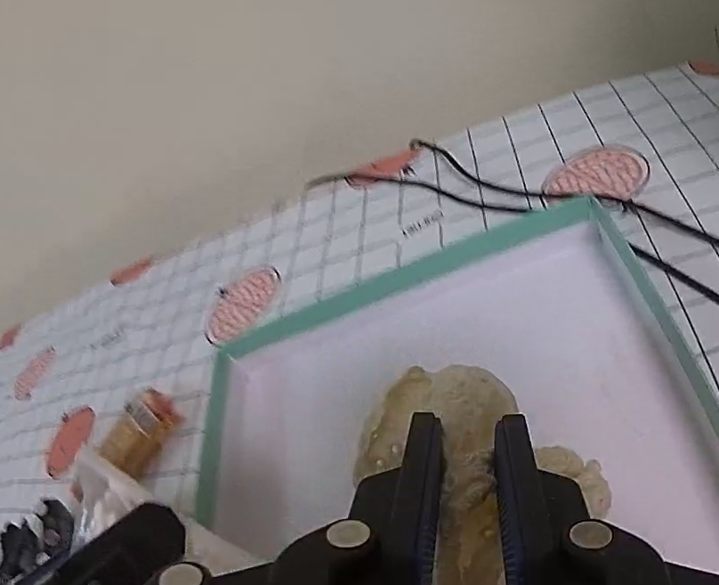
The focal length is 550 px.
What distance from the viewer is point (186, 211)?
0.562 metres

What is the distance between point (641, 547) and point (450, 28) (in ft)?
1.372

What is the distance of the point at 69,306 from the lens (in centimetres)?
58.7

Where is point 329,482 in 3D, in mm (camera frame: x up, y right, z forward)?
(-91, -16, 253)

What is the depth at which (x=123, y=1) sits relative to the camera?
40.4 centimetres

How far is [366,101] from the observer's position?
0.458 metres

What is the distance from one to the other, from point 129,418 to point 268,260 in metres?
0.162

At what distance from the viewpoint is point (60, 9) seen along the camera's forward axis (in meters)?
0.410

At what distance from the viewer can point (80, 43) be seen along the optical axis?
0.434m

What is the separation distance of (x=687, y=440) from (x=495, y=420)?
0.114 metres

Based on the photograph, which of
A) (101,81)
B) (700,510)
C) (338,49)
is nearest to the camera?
(700,510)

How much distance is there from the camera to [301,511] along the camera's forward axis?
0.250 meters

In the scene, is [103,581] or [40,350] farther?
[40,350]

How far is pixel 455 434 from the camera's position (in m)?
0.121

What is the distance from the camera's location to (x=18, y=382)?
54.5 cm

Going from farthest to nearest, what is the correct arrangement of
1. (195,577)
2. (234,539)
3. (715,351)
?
(234,539)
(715,351)
(195,577)

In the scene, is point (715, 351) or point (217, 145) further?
point (217, 145)

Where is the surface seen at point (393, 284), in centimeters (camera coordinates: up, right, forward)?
(0.4, 1.8, 29.4)

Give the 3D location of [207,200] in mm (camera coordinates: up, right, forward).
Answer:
(93, -160, 549)

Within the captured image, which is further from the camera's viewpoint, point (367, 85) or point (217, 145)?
point (217, 145)

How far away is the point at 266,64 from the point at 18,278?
19.62 inches

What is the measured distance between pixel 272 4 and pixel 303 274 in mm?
225
